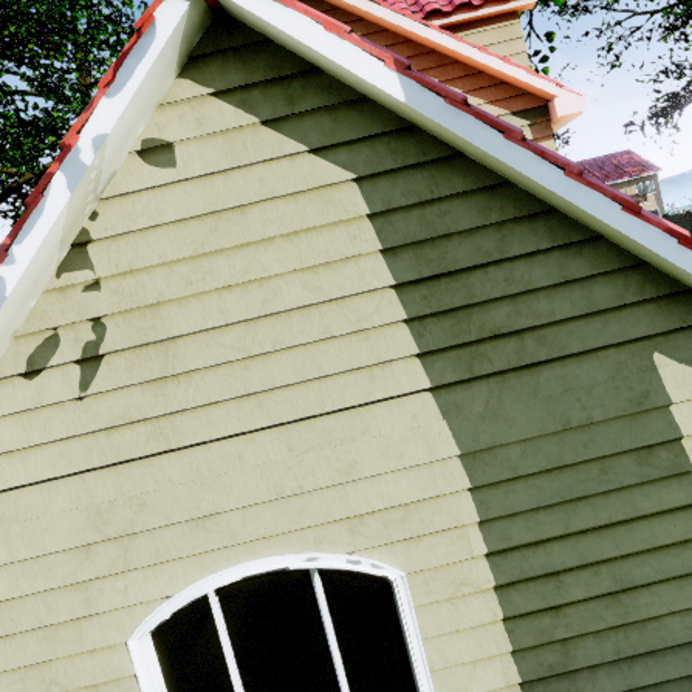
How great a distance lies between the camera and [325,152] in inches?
126

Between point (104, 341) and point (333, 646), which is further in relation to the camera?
point (333, 646)

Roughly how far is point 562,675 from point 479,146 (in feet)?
12.4

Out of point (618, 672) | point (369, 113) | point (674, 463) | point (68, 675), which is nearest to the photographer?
point (369, 113)

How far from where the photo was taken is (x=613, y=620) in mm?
3632

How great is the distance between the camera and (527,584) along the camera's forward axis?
11.9 feet

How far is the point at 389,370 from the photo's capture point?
344cm

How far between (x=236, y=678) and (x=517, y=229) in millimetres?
3759

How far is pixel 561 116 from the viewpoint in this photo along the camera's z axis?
732 centimetres

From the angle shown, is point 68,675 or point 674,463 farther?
point 68,675

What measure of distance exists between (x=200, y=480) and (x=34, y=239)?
73.8 inches

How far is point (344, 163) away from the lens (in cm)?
319

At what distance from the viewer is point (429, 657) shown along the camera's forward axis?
12.4 feet

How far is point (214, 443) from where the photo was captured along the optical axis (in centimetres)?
362

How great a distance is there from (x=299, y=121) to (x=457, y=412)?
7.35 feet

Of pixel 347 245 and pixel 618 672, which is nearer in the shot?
pixel 347 245

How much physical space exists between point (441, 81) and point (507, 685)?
7765 mm

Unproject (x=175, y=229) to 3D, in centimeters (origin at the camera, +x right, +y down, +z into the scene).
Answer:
(-113, -80, 336)

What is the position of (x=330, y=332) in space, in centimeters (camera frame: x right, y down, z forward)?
(-9, -12, 340)

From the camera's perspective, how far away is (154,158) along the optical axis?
10.8 ft

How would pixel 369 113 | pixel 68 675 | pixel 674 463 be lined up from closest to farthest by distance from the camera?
pixel 369 113, pixel 674 463, pixel 68 675

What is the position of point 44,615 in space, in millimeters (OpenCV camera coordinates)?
(-2071, 1830, 3904)

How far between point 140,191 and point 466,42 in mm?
6270
